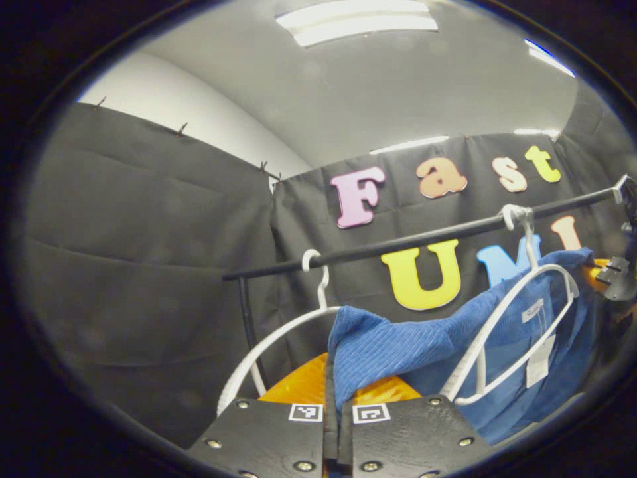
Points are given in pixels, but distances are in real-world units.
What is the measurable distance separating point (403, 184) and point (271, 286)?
895 millimetres

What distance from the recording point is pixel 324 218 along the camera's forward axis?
1.11 meters

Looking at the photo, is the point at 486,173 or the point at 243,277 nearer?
the point at 243,277

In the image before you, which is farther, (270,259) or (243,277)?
(270,259)

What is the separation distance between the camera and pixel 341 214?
1.09 metres

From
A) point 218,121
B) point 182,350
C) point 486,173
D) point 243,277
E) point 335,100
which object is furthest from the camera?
point 335,100

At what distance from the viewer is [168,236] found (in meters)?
0.68

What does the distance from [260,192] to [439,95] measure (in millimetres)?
2233

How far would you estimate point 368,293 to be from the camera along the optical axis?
88.5cm

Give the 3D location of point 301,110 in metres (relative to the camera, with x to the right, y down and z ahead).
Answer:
(-0.236, -1.686, 2.037)

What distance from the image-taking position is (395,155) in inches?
42.19

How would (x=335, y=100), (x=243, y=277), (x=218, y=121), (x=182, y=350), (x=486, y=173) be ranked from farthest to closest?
(x=335, y=100), (x=218, y=121), (x=486, y=173), (x=182, y=350), (x=243, y=277)

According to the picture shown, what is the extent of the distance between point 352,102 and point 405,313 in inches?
93.11

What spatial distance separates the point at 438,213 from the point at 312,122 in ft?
6.93

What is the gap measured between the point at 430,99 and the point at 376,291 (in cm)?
237.1

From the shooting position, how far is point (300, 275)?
1017 mm

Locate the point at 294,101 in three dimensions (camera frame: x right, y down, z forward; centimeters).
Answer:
(-31.6, -173.9, 190.3)

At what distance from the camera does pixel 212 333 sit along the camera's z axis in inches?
26.38

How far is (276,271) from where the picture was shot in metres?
0.34

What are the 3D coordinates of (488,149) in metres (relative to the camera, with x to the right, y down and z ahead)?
(0.952, -0.600, 0.815)

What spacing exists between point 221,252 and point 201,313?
1.047ft

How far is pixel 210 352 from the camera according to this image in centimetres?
62.4
